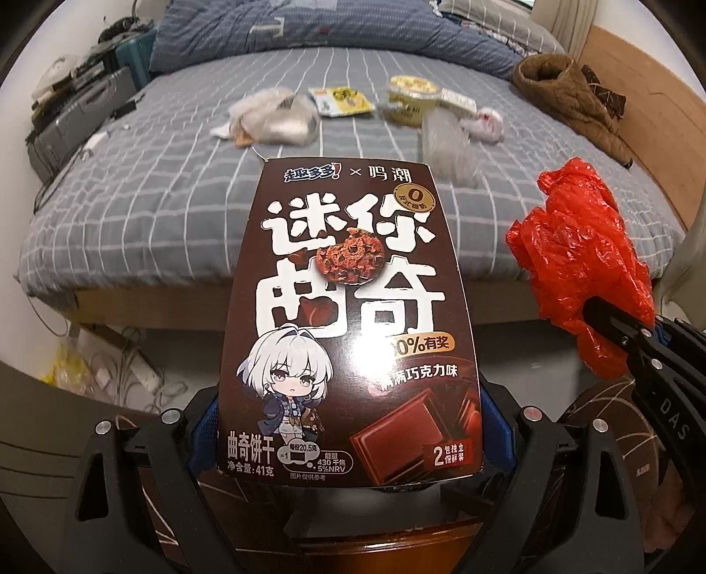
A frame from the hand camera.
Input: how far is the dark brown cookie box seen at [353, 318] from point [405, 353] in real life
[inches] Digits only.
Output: 0.8
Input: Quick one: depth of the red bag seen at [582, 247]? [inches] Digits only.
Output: 4.2
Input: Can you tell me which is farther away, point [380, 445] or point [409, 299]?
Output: point [409, 299]
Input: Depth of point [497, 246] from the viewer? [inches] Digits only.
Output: 10.7
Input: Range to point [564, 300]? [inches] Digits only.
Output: 4.5
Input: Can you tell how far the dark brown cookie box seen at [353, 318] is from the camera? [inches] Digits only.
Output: 3.7
